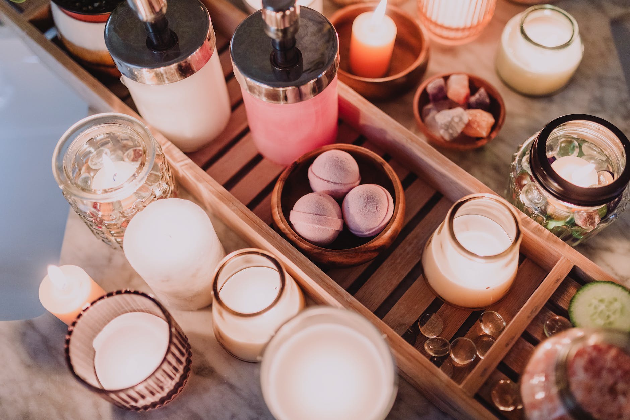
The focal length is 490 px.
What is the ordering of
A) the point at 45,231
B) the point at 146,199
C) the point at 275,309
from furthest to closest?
the point at 45,231, the point at 146,199, the point at 275,309

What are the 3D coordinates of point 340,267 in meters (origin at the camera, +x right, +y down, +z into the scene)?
(0.03, 0.06, 0.52)

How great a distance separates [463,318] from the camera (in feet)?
1.71

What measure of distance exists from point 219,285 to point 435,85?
0.36m

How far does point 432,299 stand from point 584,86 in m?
0.37

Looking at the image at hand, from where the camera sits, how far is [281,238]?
507mm

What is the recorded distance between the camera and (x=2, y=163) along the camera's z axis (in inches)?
27.2

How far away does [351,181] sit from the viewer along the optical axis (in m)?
0.52

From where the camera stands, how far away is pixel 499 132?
0.63m

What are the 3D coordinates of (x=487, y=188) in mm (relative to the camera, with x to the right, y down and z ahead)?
(185, -23, 520)

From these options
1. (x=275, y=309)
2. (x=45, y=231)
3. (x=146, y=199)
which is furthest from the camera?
(x=45, y=231)

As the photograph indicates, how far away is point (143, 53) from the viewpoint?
49 centimetres

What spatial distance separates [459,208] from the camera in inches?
18.4

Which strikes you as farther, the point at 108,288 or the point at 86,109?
the point at 86,109

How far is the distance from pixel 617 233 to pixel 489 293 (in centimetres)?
21

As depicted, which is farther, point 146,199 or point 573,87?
point 573,87

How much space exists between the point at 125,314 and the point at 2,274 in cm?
22

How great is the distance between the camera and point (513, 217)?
1.50ft

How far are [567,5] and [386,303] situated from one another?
20.5 inches

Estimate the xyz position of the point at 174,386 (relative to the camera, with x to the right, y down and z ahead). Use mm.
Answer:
(-141, 177, 488)

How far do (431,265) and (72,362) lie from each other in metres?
0.36

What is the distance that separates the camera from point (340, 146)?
21.4 inches

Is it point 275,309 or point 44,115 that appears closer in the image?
point 275,309
